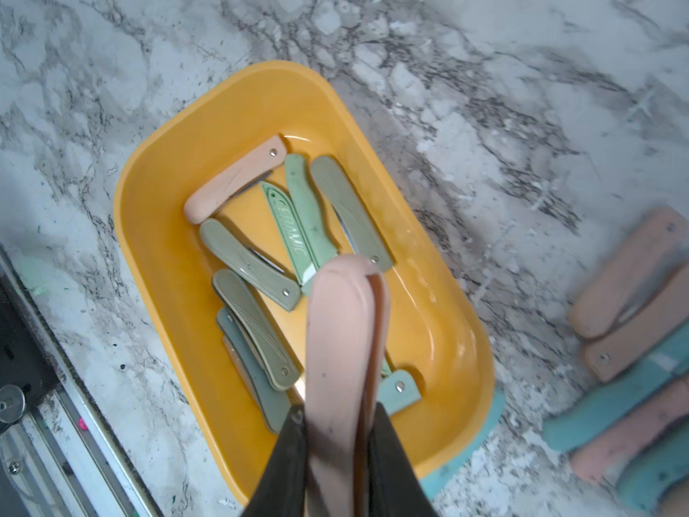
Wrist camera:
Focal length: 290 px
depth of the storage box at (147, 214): 20.1 cm
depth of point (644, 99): 22.5 cm
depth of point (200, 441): 22.6 cm
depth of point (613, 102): 22.6 cm
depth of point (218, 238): 22.7 cm
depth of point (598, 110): 22.6 cm
